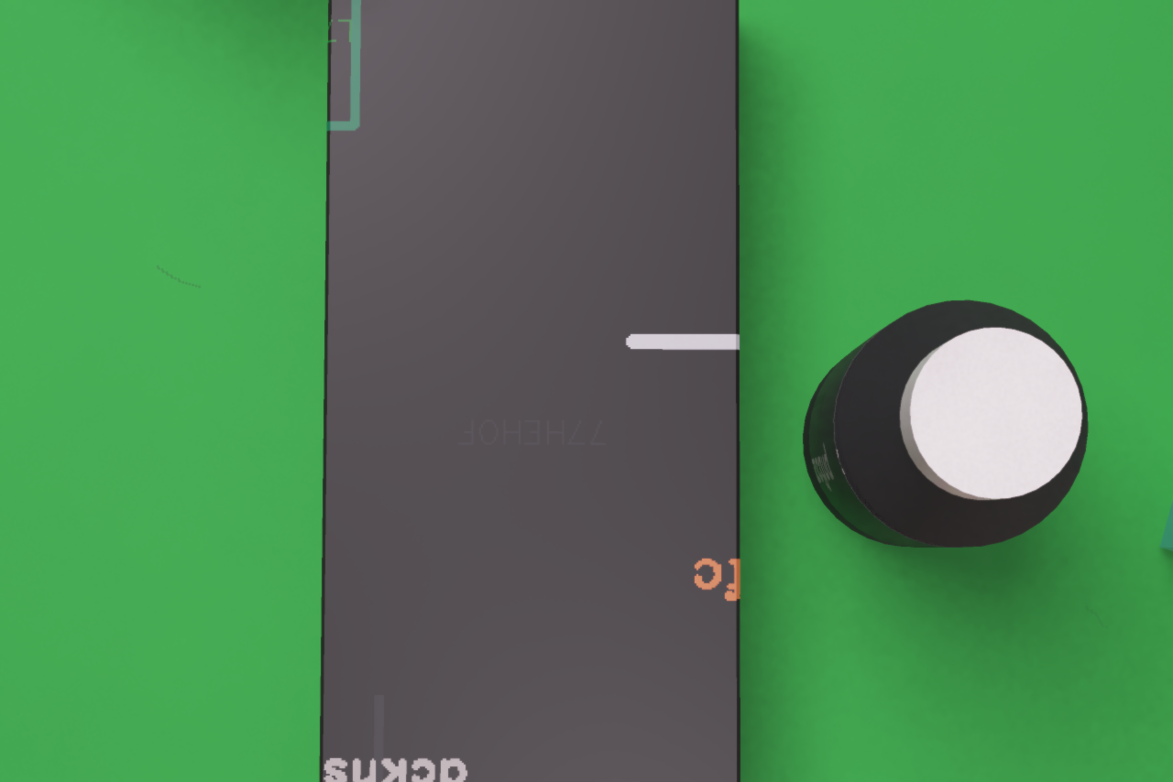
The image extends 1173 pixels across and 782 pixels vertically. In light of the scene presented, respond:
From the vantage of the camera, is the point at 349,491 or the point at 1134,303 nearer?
the point at 349,491

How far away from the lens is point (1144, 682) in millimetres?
483

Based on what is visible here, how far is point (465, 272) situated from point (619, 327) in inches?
1.34

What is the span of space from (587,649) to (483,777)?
0.111 ft

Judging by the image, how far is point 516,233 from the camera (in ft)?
1.488

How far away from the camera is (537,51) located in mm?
456

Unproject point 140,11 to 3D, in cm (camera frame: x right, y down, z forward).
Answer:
(-10.1, -8.6, 49.4)

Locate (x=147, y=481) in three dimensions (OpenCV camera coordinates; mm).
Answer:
(-98, 20, 487)

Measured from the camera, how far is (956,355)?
1.254 ft

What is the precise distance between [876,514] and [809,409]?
67 millimetres

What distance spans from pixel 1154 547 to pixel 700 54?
0.491ft

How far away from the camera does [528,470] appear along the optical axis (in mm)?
450

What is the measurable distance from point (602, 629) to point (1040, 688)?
0.105 metres

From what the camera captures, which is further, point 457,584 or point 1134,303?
point 1134,303

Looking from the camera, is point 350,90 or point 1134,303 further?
point 1134,303

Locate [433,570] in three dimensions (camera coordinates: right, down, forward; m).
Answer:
(-0.031, 0.037, 0.449)

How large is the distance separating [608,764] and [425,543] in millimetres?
59

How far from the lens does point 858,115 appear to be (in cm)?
49.2

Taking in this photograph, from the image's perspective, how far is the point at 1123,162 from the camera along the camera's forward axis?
492 mm

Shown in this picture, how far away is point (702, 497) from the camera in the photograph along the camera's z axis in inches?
17.70

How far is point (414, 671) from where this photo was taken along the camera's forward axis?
447mm
